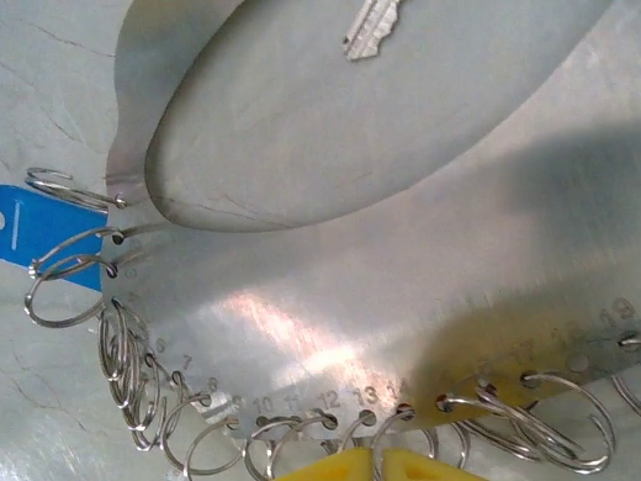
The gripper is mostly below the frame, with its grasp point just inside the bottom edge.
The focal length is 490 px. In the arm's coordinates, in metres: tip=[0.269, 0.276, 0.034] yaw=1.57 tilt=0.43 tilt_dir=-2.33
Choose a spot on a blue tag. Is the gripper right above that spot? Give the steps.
Blue tag: pixel (22, 221)
Where the gripper would land: (400, 435)
Error right in the image ≈ -0.108 m
Error up in the image ≈ 0.048 m
Image right, in the arm's axes = (cos(yaw), sin(yaw)) = (cos(1.57), sin(1.57)) = (0.001, 1.000)
Image up, in the arm's axes = (-sin(yaw), cos(yaw)) = (-1.000, 0.001)
Move = error right * image right + error up * image up = -0.108 * (0.001, 1.000) + 0.048 * (-1.000, 0.001) = (-0.048, -0.108) m
Goal = tip + move = (0.269, 0.276) + (-0.048, -0.108) = (0.221, 0.168) m
Length of the move = sqrt((-0.048)^2 + (-0.108)^2) = 0.118 m
Lined up (within 0.02 m)? 0.118 >= 0.02, so no
